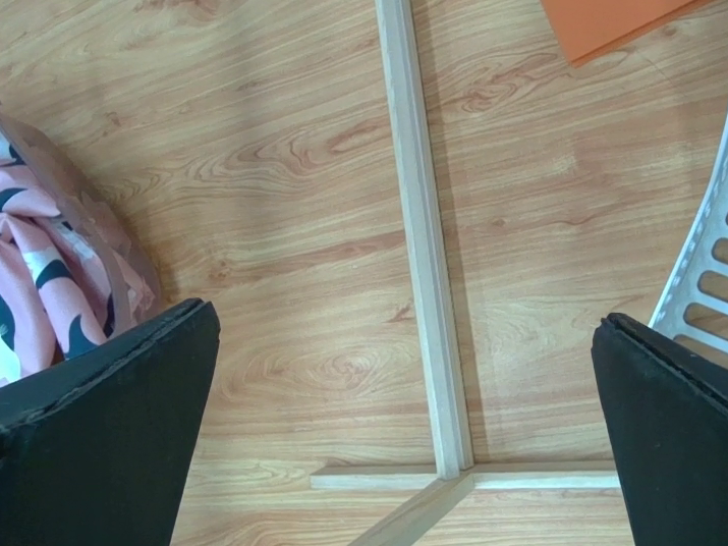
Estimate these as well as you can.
Point (x=317, y=28): how much farther than point (x=497, y=102) in cm? No need to be exact.
9

Nearer to camera: point (x=278, y=487), or point (x=43, y=479)?
point (x=43, y=479)

Quick one: depth of point (x=37, y=137) in cm? No need to be exact.
72

So how far away from us is point (x=433, y=509) in this picture in cm? No need to be exact.
43

how about point (x=721, y=421), is it farther than 7 centimeters from the camera
Yes.

What's the straight distance from point (x=433, y=509) over to point (x=497, y=102) in cm? No need to be exact.
31

I need the actual distance from point (x=37, y=137) to point (x=721, y=421), not the on-screen one. [cm] No need to be exact.
76

